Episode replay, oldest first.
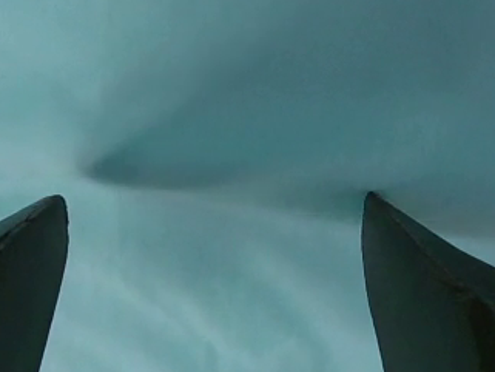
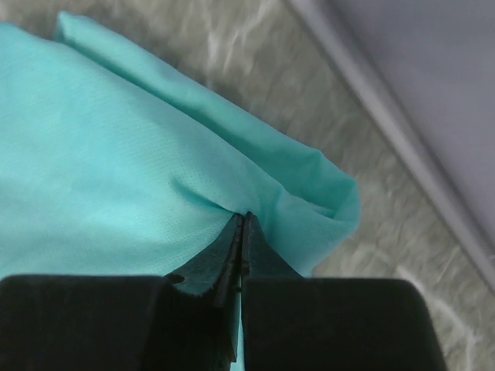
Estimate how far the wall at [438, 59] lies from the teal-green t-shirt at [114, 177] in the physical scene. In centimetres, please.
Approximately 17.1 centimetres.
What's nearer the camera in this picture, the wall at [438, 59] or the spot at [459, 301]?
The wall at [438, 59].
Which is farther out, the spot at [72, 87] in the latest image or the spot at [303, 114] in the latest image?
The spot at [303, 114] in the latest image.
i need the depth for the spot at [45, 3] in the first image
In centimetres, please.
Approximately 14.2 centimetres.
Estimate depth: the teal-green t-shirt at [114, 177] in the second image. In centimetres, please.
Approximately 14.8 centimetres.
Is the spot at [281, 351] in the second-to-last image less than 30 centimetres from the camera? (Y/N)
Y.
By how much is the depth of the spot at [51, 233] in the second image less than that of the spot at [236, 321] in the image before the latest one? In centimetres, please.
3.0 centimetres.
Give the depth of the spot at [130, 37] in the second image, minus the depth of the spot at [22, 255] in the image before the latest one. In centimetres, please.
2.9 centimetres.
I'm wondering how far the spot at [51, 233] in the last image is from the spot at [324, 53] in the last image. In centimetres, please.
Approximately 16.7 centimetres.
